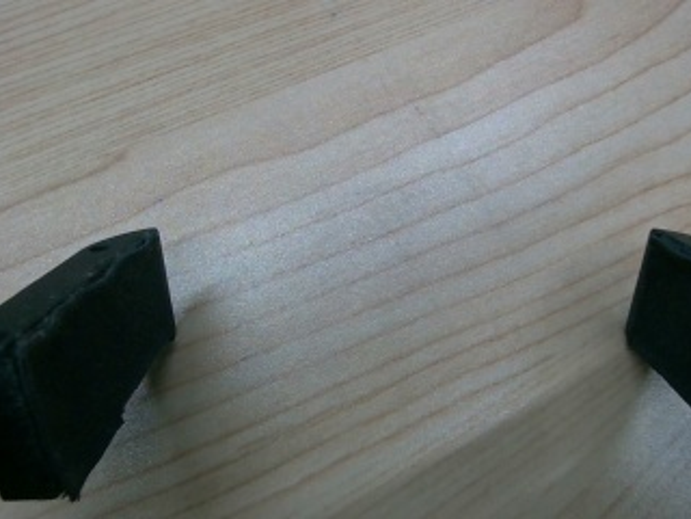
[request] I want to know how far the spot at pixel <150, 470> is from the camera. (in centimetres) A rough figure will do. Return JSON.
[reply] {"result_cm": 9}
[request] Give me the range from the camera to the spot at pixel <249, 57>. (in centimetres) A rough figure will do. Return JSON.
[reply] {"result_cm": 13}
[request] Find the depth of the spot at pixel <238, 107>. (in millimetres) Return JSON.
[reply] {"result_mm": 119}
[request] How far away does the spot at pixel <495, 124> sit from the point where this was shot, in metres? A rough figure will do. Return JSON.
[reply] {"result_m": 0.11}
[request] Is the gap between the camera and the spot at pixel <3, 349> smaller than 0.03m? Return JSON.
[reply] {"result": false}
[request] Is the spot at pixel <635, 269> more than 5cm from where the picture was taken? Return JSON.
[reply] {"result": true}
